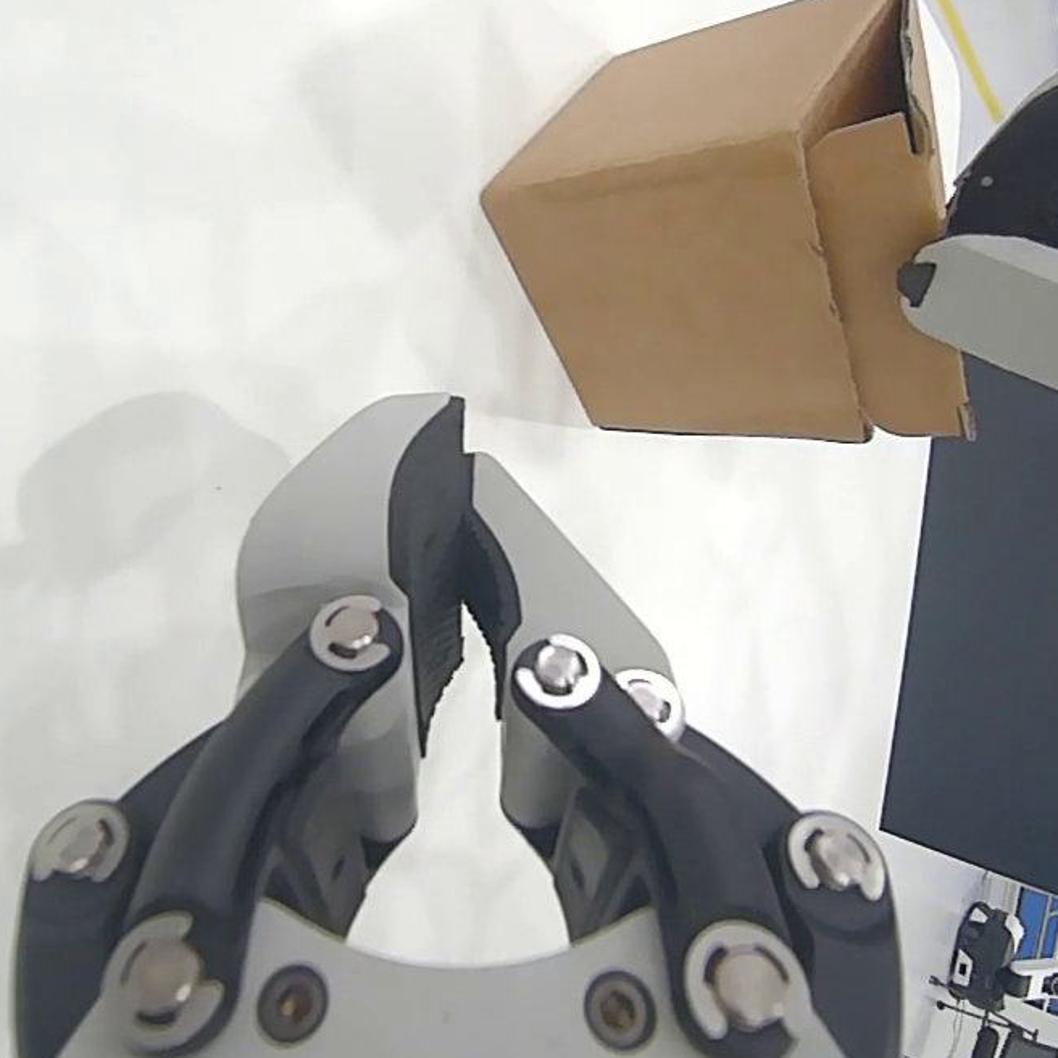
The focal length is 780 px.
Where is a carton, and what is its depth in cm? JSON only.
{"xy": [692, 254], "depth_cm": 16.8}
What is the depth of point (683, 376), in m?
0.20
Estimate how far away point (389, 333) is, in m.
0.18
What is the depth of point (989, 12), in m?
3.25
